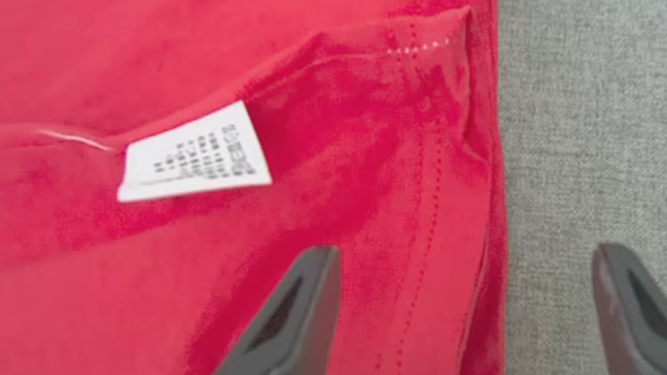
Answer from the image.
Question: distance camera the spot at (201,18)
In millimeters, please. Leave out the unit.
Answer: 183

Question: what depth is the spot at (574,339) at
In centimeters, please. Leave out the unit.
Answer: 13.4

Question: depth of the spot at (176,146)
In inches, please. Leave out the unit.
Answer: 5.7

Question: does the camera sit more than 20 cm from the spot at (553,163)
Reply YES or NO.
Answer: NO

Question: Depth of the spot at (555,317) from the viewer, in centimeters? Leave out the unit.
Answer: 13.6

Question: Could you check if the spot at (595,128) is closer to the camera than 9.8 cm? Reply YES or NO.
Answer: NO

